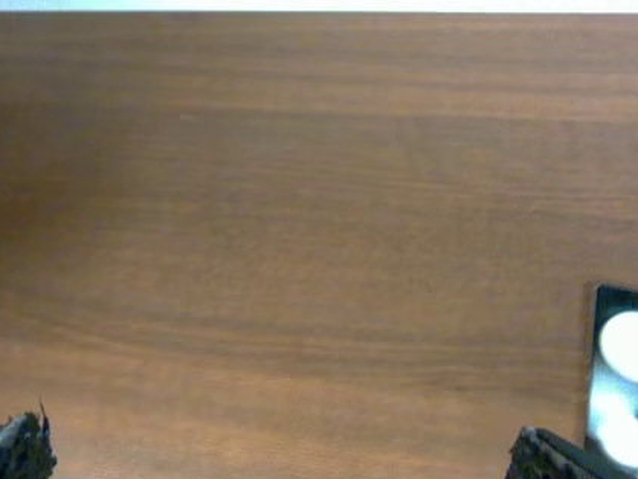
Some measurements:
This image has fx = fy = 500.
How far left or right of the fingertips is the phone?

Around 261 millimetres right.

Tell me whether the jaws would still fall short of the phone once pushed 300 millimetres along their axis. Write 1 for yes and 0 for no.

0

